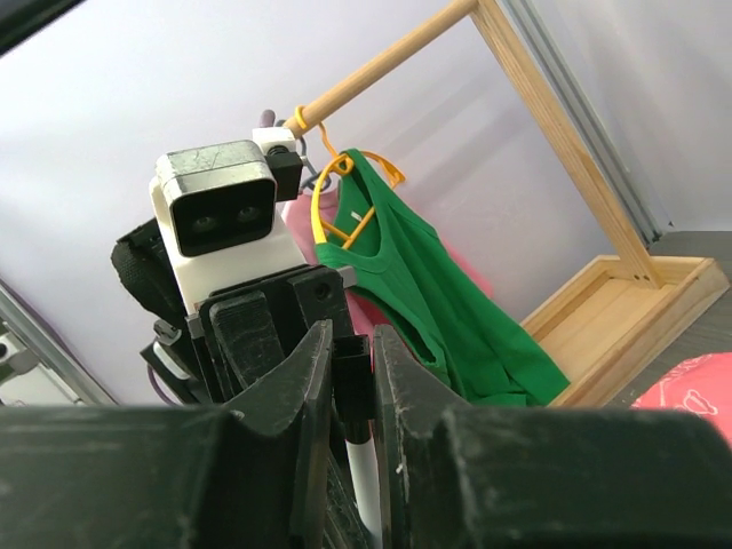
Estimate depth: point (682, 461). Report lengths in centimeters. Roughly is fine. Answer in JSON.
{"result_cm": 3}
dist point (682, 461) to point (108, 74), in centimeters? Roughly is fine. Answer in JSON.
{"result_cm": 86}
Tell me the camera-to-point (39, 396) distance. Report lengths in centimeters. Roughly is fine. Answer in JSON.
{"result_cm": 72}
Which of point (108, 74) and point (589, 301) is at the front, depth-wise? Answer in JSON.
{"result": "point (108, 74)"}
